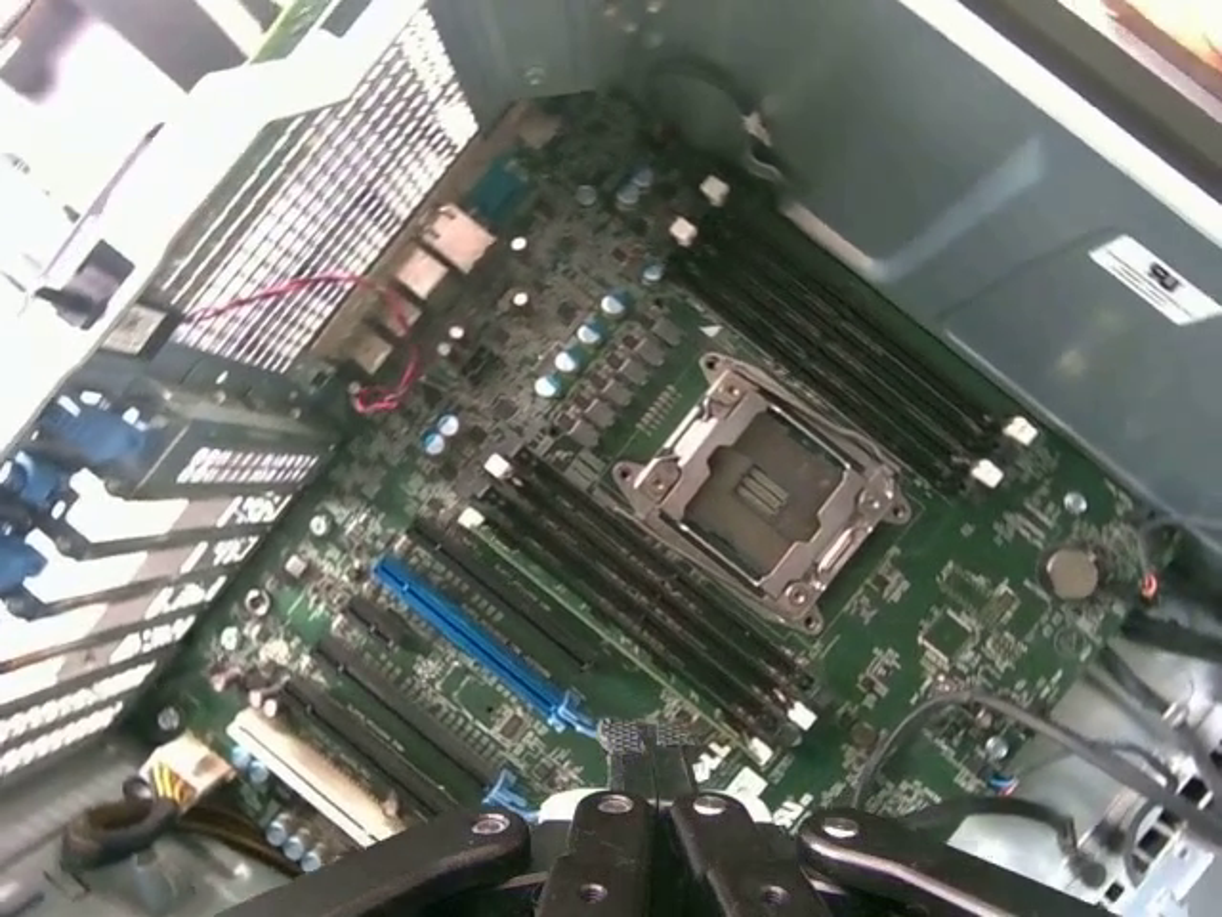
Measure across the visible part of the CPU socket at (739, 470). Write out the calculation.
Actual size ≈ 8.5 cm
Edge pixels: (678, 427), (854, 552)
Apparent size = √((854 − 678)² + (552 − 427)²) = 216 px
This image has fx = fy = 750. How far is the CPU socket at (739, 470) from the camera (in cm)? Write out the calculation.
Distance from the camera = focal length × actual size ÷ apparent size = 750 × 8.5 ÷ 216 = 29.5 cm
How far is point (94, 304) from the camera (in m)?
0.155
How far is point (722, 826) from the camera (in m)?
0.094
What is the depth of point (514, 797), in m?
0.291
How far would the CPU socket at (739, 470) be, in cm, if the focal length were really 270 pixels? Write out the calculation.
Distance from the camera = focal length × actual size ÷ apparent size = 270 × 8.5 ÷ 216 = 10.6 cm
